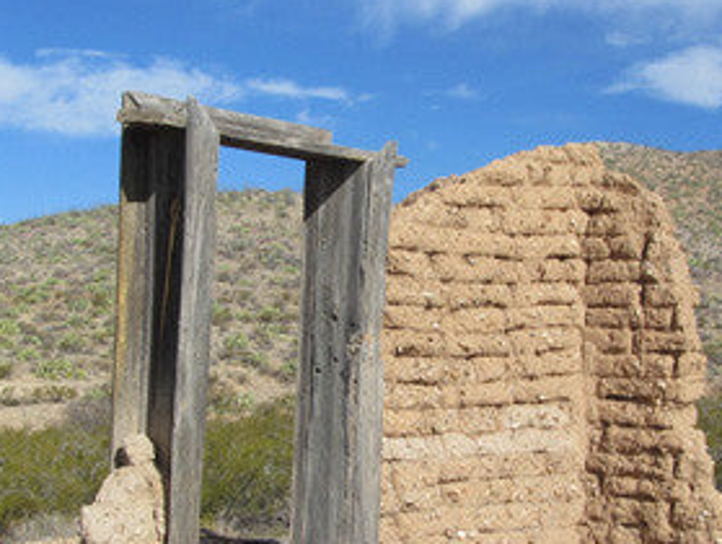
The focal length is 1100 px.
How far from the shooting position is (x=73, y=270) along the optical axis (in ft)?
100

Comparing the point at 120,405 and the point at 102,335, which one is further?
the point at 102,335

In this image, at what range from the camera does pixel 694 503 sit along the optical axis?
6.29 m

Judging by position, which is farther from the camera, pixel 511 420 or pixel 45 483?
pixel 45 483

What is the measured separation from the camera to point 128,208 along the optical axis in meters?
5.59

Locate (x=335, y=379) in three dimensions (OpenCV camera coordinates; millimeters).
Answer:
(-135, 577, 5831)

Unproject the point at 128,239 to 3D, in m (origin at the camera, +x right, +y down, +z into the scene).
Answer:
(-1.16, -0.15, 5.59)

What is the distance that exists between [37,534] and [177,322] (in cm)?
549

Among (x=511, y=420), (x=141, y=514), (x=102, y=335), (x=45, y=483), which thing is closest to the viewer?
(x=141, y=514)

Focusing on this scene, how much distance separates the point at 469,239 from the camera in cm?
624

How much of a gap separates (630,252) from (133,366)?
3.01 metres

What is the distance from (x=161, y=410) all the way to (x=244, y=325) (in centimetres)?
1894

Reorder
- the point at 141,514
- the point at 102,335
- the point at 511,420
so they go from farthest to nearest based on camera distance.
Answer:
the point at 102,335, the point at 511,420, the point at 141,514

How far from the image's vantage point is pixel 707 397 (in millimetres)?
15710

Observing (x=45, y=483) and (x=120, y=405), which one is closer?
(x=120, y=405)

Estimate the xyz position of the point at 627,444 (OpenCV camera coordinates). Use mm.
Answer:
(1616, 1043, 6504)

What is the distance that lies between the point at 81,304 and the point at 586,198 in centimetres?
2149

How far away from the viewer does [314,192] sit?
5.97 metres

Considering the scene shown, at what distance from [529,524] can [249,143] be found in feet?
9.10

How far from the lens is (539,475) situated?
253 inches

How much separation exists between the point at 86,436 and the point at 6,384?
26.3 ft

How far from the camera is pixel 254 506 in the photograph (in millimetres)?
11258

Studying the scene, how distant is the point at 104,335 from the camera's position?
24.0 meters
